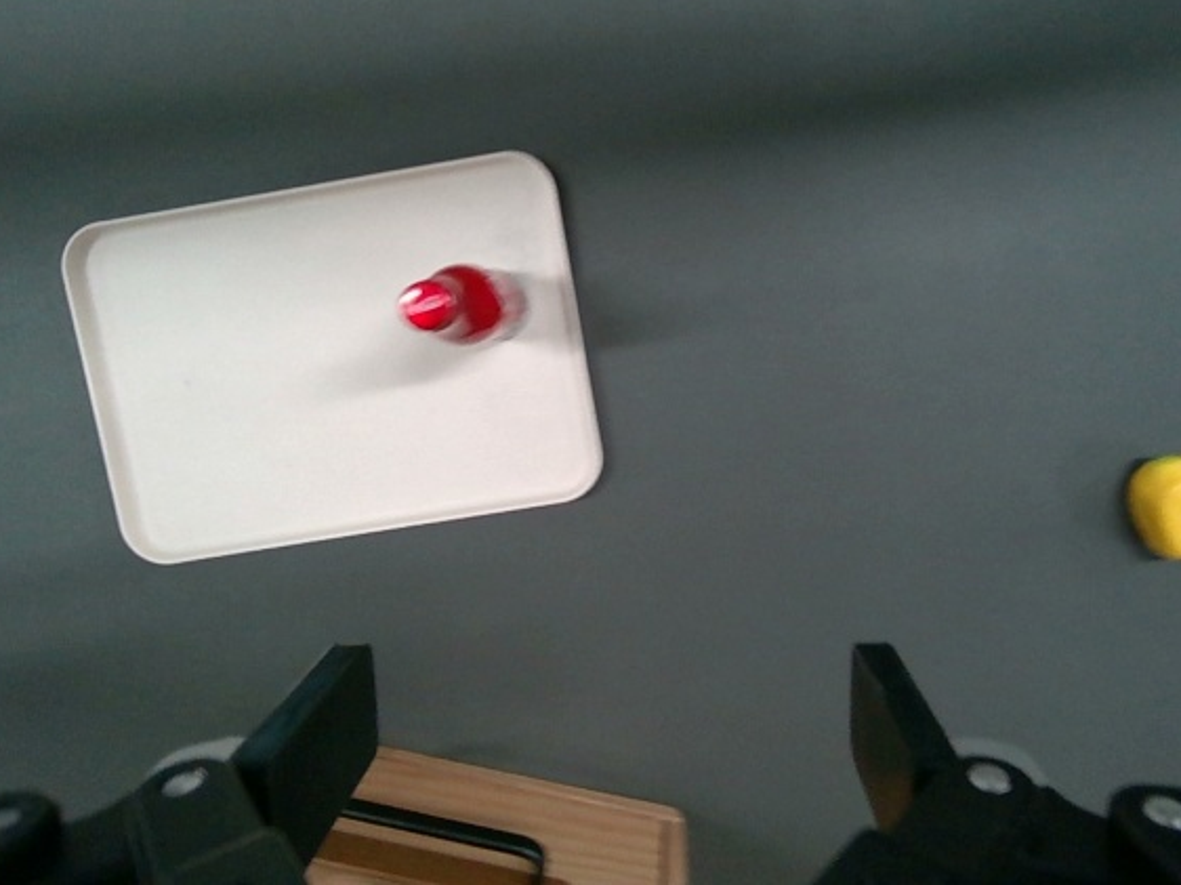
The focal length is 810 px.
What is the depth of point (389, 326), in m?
0.613
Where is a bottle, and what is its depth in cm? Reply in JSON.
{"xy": [459, 307], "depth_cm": 46.2}
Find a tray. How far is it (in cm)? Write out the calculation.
Pixel: (270, 423)
Endpoints: (93, 404), (577, 319)
Span in pixels = √((577 - 93)² + (404 - 319)²) = 491 px
Actual span ≈ 37.9 cm
Distance from the camera = focal length × actual span / span in pixels = 810 × 37.9 / 491 = 62.5 cm
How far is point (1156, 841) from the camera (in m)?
0.084
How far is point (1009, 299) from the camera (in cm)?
61.3
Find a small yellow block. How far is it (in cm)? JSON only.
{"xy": [1175, 509], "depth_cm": 58.8}
